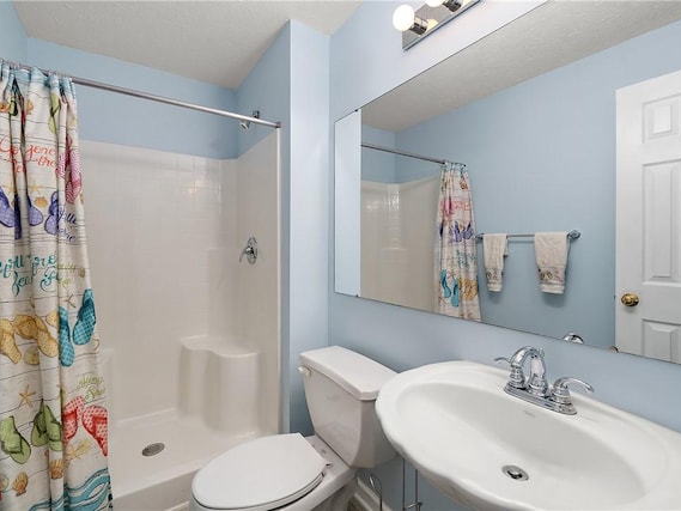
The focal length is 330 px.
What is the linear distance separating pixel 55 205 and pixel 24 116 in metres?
0.33

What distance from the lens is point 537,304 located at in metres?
0.87

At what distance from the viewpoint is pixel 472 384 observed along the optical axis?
868 mm

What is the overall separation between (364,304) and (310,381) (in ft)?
1.31

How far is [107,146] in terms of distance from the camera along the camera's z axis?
1993 mm

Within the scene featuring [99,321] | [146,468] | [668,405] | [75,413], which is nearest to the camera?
[668,405]

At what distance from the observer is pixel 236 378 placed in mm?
1852

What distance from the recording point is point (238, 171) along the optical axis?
2.27 m

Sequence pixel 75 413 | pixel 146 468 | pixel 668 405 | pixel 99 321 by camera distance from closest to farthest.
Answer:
pixel 668 405, pixel 75 413, pixel 146 468, pixel 99 321

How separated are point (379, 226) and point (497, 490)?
1057 millimetres

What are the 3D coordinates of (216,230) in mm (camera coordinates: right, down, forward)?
(-897, -181, 2356)

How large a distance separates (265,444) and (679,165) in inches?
58.0

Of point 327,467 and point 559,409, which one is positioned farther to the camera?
point 327,467

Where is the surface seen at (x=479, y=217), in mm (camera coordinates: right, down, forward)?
(441, -122, 1029)

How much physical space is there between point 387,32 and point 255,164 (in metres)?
1.02

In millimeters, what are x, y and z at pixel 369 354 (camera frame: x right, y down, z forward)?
(127, 438, 1433)

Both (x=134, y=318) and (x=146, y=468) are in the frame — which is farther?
(x=134, y=318)

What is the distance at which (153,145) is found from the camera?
2.16 metres

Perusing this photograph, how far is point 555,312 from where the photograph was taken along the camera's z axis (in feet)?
2.74

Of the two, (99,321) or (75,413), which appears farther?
(99,321)

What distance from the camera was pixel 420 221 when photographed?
4.10ft

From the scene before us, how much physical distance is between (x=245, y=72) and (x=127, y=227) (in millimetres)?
1254

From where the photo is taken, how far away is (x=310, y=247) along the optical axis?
166 cm
